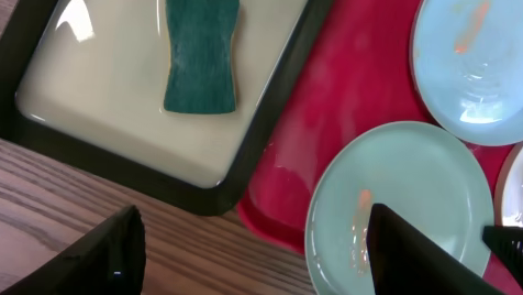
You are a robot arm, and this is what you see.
* **the green sponge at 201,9 lateral offset from the fingertips:** 0.038 metres left
* **lateral move to align with the red tray at 355,95:** 0.086 metres right
* **distance camera to the red tray at 355,95:** 0.311 metres
* **TCP to the green sponge along tool axis:** 0.183 metres
